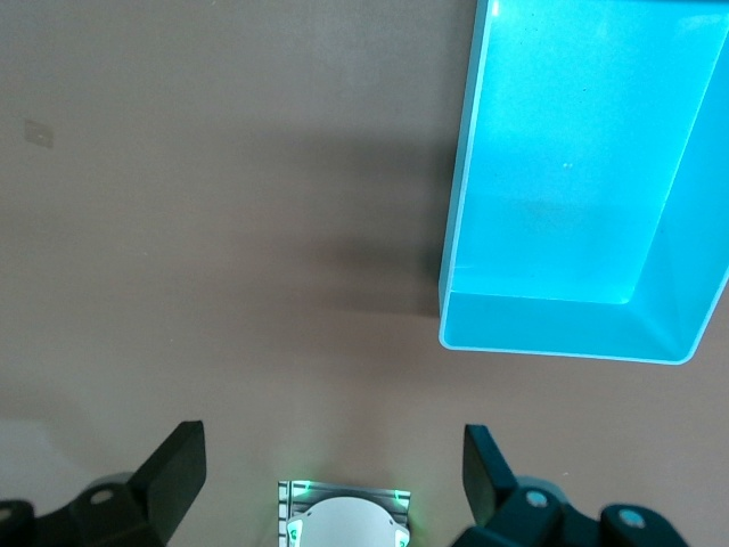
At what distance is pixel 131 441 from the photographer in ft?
2.041

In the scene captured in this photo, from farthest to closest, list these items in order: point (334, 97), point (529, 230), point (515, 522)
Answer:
point (529, 230) → point (334, 97) → point (515, 522)

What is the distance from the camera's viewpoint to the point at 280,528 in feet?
2.253

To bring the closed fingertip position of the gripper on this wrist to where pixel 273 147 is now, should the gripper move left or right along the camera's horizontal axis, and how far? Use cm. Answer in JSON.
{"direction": "left", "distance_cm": 8.4}

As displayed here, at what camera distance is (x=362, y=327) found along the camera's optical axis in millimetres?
528

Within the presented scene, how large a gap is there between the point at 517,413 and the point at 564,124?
0.358m

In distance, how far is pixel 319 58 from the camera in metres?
0.410

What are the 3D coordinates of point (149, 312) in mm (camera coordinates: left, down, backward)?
(264, 46, -532)

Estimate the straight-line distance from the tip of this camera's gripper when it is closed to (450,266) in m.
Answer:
0.249

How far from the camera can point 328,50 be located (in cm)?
40.7

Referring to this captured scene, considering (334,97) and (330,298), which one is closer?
(334,97)

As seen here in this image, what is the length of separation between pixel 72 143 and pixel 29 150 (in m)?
0.050

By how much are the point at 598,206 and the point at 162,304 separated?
1.647 feet

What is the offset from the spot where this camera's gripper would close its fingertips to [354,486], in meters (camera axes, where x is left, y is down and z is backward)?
(0.008, 0.250, -0.482)

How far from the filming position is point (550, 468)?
0.612 metres

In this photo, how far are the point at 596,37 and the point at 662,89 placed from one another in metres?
0.082

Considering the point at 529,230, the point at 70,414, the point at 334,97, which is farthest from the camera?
the point at 70,414

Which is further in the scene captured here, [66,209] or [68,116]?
[66,209]

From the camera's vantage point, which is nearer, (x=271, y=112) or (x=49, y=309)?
(x=271, y=112)

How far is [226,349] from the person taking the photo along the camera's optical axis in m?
0.550

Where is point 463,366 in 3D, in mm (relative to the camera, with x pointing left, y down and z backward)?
(-118, 113, -545)

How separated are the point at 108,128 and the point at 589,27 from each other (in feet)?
1.538

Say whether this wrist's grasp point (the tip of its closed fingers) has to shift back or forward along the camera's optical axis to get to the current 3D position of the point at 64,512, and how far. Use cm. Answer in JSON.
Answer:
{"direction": "back", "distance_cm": 6.0}

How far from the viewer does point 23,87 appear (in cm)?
43.0

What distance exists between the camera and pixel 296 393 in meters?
0.574

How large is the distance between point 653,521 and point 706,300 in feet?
1.255

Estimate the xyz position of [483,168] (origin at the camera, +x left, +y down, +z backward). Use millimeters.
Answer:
(-117, -108, -443)
